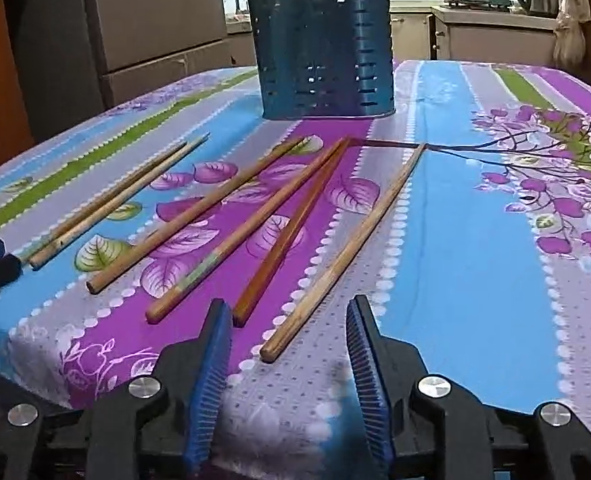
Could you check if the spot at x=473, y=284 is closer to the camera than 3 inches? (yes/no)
No.
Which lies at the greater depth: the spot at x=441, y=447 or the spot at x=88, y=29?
spot at x=88, y=29
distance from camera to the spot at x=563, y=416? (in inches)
2.6
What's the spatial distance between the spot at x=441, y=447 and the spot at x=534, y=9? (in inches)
72.2
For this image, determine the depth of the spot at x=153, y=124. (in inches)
18.7
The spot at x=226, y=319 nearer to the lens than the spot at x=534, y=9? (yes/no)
Yes.
